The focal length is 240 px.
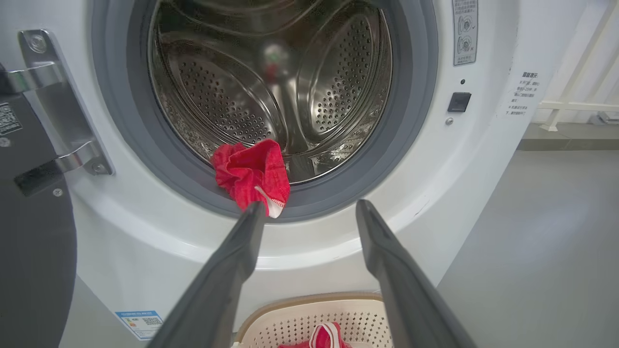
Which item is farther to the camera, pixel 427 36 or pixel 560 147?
pixel 560 147

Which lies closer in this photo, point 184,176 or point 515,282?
point 184,176

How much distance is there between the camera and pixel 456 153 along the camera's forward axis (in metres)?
0.284

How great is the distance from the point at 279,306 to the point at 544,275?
2.470ft

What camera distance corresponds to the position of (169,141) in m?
0.254

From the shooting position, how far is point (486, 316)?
20.75 inches

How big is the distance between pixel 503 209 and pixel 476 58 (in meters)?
0.869

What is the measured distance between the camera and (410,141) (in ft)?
0.898

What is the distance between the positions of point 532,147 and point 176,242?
1749 mm

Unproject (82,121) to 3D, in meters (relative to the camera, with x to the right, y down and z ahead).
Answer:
(-0.208, -0.060, 0.207)

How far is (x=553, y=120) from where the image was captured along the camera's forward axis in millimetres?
1213

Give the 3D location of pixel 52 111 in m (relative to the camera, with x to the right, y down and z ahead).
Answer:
(-0.220, -0.064, 0.190)

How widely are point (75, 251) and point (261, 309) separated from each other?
259mm

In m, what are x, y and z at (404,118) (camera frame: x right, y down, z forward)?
(0.103, -0.075, 0.258)

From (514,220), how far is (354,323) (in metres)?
0.748

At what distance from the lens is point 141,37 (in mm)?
195

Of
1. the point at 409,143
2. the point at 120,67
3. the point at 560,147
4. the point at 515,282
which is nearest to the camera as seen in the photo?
the point at 120,67

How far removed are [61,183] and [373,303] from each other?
453mm

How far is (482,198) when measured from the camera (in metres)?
0.316

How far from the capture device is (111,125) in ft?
0.715

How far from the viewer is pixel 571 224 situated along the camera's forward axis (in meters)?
0.832

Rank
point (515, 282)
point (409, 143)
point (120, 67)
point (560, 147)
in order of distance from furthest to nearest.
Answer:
point (560, 147) > point (515, 282) > point (409, 143) > point (120, 67)

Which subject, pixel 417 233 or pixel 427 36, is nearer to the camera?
pixel 427 36
